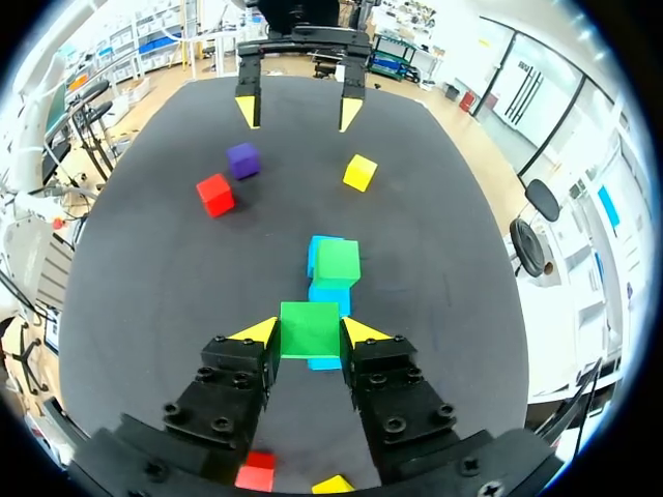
Compared with the point at (456,123), is the point at (351,225) closer to the camera? (yes/no) -> Yes.
Who is nearer to the camera, the point at (274,63) or the point at (424,294)? Reply in plain English. -> The point at (424,294) is nearer the lens.
How far apart, point to point, are the point at (456,123) and the point at (274,63)? Reply in plain English. -> Roughly 2.903 m.
Give the depth of the point at (227,305) relative to the camera. Reply in plain English. -> 0.181 m, roughly.
More than 0.26 m between the camera and the point at (401,310)? (yes/no) -> No.
Tell me the distance from the viewpoint to the point at (478,156). Reply in plain English. -> That's 2.039 m.
The point at (478,156) to the point at (351,225), how far? Reply in plain English. -> My estimate is 2.859 m.
